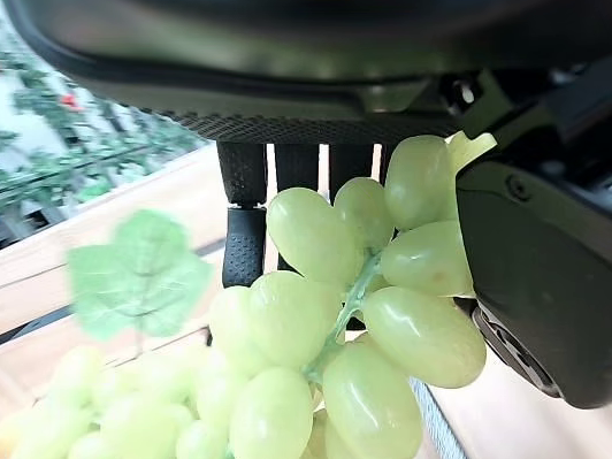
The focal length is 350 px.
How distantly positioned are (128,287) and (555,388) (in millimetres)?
206

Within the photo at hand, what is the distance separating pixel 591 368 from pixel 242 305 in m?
0.08

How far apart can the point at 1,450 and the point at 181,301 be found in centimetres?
10.2

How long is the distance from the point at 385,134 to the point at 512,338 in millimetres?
55

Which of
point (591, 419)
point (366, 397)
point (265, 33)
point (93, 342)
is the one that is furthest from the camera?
point (93, 342)

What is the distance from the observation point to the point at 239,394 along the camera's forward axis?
0.294ft

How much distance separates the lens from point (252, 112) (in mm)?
65

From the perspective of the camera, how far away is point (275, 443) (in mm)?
74

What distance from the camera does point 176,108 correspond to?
0.07 metres

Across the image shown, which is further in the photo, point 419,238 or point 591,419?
point 591,419

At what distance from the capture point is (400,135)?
79 mm

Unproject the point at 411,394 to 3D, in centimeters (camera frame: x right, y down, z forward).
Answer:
(2.5, 3.9, 8.1)

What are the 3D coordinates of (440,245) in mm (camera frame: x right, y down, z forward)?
(32, 4, 83)

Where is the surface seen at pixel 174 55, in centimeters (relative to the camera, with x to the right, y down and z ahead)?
(-1.9, -2.5, 5.3)

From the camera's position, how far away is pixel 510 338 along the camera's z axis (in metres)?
0.08

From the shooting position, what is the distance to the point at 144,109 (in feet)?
0.22

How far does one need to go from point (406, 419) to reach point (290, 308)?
0.04 m

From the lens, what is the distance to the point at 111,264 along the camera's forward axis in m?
0.21

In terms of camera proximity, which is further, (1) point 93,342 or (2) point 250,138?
(1) point 93,342

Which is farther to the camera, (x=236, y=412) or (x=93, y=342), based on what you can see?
(x=93, y=342)

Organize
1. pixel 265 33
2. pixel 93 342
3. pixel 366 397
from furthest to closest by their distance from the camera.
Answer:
1. pixel 93 342
2. pixel 366 397
3. pixel 265 33

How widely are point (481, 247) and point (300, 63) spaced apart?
50 mm

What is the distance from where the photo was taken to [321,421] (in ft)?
0.29
